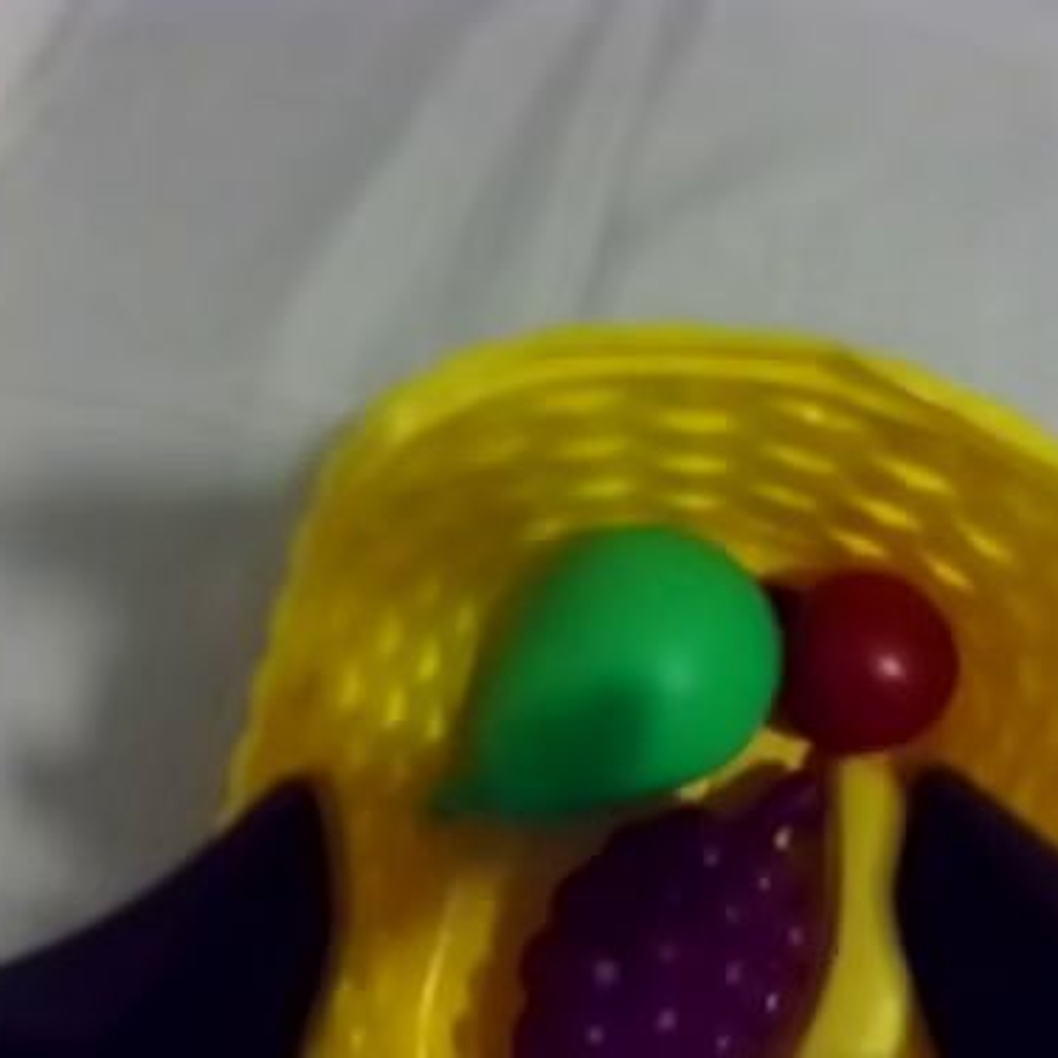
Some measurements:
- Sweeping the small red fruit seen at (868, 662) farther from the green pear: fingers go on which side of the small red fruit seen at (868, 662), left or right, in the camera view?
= left
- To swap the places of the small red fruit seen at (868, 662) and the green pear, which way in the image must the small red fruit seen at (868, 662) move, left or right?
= left
